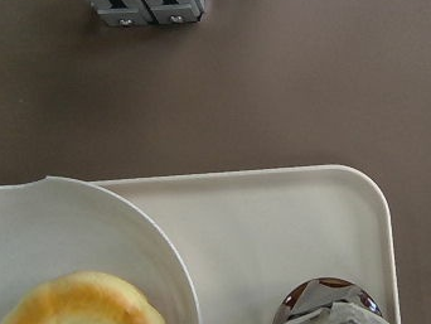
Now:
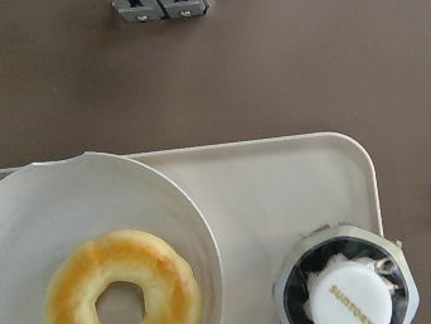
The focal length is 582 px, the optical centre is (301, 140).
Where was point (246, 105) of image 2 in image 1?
[241, 128]
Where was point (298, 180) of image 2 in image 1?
[298, 221]
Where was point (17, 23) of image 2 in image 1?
out of view
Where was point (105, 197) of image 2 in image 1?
[69, 230]
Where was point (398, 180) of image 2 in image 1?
[417, 226]
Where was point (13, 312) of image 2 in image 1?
out of view
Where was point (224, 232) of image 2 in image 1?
[208, 279]
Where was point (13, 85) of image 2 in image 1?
out of view
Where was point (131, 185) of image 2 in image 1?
[100, 218]
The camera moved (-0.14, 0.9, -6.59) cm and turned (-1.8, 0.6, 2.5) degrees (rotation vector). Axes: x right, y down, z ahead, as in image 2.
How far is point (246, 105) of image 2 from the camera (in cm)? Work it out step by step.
Same point in image 1: (241, 128)
Lens distortion: small
Corrected for the turn = (241, 128) rotated by (1.8, -0.6, -2.5) degrees = (234, 112)
Disparity in x = 234 - 246 = -12 px
Pixels from centre = 234 - 301 = -67 px
Depth = (focal length * move right - pixels from centre * move ahead) / disparity = (582 * (-0.14) - (-67) * (-6.59)) / (-12) = (-81.48 - 441.53) / (-12) = -523.01 / (-12) = 43.6 cm
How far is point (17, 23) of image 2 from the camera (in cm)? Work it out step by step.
Same point in image 1: out of view, so can't triangulate
Depth: about 45.3 cm
